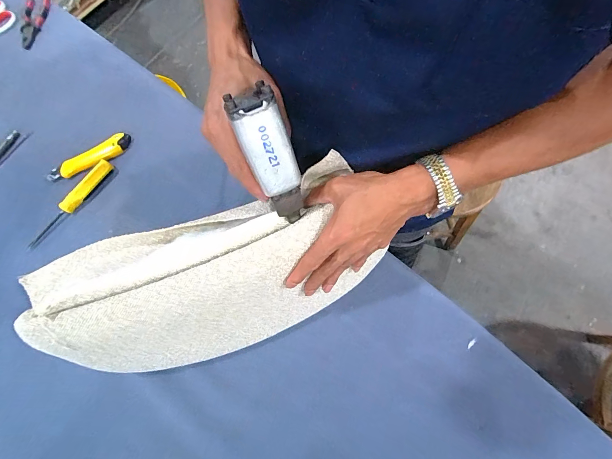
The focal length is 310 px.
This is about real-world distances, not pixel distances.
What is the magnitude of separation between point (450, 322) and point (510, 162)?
28.3 centimetres

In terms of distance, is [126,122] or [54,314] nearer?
[54,314]

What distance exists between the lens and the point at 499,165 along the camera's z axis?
0.28 meters

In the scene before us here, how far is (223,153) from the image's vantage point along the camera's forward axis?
302mm

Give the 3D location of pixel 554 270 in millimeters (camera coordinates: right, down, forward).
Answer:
(951, 158, 1230)

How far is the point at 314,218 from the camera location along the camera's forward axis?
1.096 ft

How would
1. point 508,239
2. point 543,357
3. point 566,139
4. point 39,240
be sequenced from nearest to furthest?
point 566,139
point 39,240
point 543,357
point 508,239

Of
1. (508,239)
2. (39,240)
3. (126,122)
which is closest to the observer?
(39,240)

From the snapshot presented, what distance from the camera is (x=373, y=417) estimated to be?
43.1 centimetres

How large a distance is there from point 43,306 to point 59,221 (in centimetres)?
31.0

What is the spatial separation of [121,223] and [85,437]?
335mm

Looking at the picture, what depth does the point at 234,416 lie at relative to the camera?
0.45 meters

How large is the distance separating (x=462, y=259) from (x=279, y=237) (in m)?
1.11

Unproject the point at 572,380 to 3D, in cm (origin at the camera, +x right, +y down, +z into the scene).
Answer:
(88.0, 50.1, 106.1)

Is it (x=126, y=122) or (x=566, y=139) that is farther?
(x=126, y=122)

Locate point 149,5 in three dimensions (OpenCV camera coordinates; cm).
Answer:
(-87.4, -125.0, 171.7)

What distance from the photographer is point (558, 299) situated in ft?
3.89

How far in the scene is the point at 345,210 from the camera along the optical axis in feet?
1.03

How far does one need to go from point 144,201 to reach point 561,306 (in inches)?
55.66

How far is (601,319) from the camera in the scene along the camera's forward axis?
115.5 centimetres

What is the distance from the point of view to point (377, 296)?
48.8cm

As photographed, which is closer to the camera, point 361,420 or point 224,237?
point 224,237

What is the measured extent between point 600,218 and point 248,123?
5.310 ft
